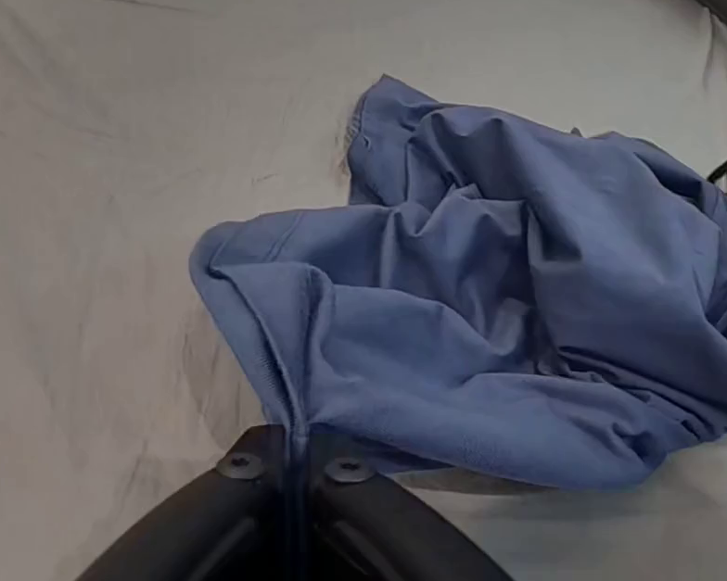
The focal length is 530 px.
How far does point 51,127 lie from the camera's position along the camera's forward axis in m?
0.319

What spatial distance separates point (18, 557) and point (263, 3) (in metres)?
0.529

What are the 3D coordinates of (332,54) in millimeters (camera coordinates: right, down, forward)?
(-26, -218, 454)

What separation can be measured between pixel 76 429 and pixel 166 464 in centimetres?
4.5

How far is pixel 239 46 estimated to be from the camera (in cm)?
43.1

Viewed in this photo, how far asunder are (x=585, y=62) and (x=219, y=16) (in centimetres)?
44.2

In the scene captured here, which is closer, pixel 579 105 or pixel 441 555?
pixel 441 555

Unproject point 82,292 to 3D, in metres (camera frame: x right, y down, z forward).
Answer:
(-0.149, 0.005, 0.257)

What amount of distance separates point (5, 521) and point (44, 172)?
21.9 centimetres

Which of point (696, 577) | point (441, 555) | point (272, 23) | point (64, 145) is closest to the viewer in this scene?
point (441, 555)

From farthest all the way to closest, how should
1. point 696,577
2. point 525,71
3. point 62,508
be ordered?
point 525,71 > point 696,577 > point 62,508

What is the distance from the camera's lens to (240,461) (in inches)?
3.68

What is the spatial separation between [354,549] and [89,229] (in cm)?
27.0

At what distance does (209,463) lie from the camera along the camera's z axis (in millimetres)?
227

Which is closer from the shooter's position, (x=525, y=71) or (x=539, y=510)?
(x=539, y=510)

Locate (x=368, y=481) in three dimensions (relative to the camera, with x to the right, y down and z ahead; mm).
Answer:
(1, 34, 90)

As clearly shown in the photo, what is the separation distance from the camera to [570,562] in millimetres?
235

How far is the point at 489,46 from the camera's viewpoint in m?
0.539

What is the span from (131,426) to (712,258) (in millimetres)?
285

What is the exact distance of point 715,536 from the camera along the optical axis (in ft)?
0.821

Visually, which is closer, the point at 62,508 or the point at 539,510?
the point at 62,508

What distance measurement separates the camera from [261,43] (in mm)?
440

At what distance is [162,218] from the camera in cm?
30.0
